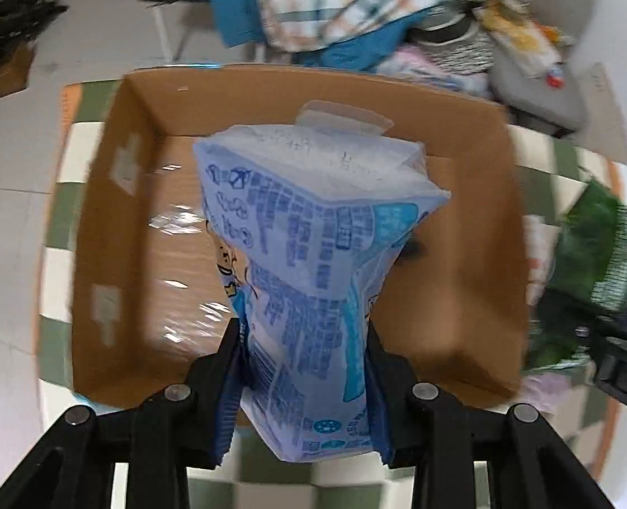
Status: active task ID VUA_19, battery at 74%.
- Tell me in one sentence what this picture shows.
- A gripper holds a printed white and blue plastic bag over an open box on a checkered tabletop.
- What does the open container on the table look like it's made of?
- Brown cardboard
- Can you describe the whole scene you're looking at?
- Black gripper fingers are holding a crumpled white and blue plastic bag above an open brown box. The box sits on a green and white checkered surface, with a shiny green pack off to the right. Behind it are some folded or piled fabrics and a grey chair on a light tiled floor.
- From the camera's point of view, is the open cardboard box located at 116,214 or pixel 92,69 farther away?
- Pixel 92,69.
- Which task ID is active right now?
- The active task ID is VUA_19.
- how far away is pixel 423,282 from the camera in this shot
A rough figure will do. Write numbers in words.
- Thirty-three centimetres.
